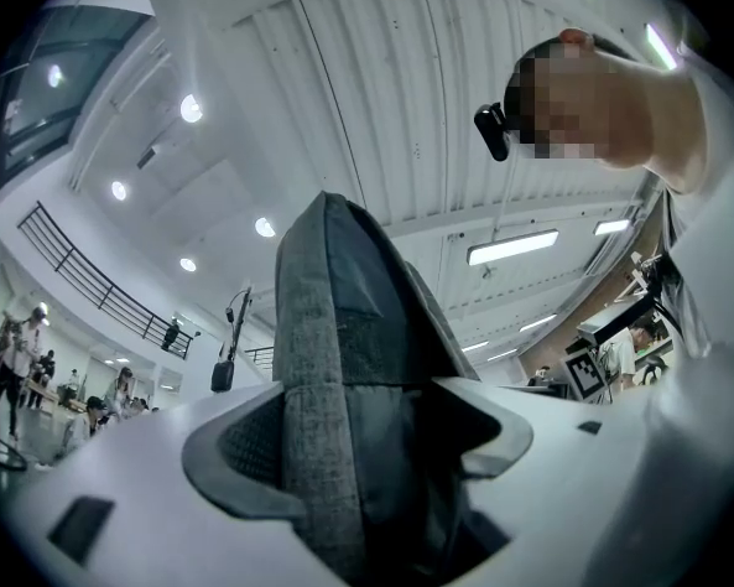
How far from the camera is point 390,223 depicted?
5.462 feet

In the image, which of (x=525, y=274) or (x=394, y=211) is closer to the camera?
(x=394, y=211)

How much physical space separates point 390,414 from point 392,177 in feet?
5.224

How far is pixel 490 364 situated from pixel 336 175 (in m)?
6.173

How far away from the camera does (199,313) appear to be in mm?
3183

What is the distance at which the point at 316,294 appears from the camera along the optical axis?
103 millimetres

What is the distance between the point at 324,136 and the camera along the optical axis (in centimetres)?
103.1

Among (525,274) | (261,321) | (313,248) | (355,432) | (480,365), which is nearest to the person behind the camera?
(355,432)

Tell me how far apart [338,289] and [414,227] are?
1656 mm

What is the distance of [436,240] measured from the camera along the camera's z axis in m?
1.889

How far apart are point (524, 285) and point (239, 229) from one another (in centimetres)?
456.4

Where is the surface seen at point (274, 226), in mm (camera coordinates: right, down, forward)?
(-691, -505, 1267)

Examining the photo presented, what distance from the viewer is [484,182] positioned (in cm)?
138.9

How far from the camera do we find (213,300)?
114.80 inches

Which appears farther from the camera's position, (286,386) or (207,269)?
(207,269)

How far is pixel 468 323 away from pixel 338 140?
146.15 inches

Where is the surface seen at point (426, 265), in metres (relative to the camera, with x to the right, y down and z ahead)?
(0.715, -0.337, 2.180)

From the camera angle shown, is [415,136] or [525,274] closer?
[415,136]

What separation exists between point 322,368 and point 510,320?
5.046 metres

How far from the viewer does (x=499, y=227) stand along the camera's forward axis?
1542 mm

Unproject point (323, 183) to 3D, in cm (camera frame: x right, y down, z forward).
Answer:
(-33.1, -84.2, 129.7)

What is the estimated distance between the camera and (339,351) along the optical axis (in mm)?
95

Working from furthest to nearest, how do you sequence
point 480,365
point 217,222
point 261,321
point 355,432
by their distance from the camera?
1. point 480,365
2. point 217,222
3. point 261,321
4. point 355,432
